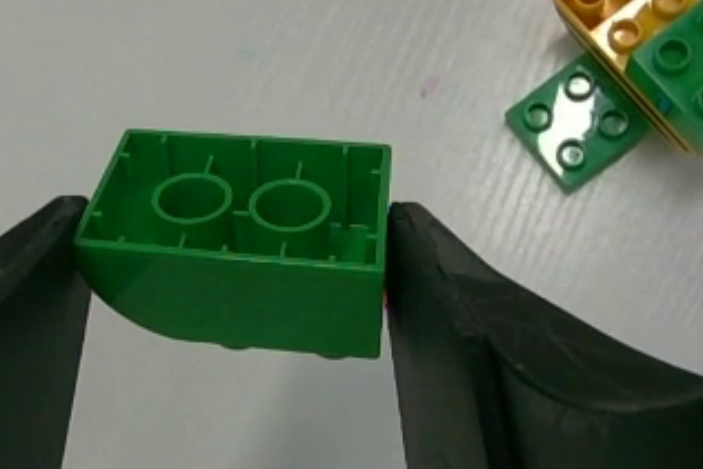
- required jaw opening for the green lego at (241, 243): 4.6 cm
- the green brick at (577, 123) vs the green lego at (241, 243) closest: the green lego
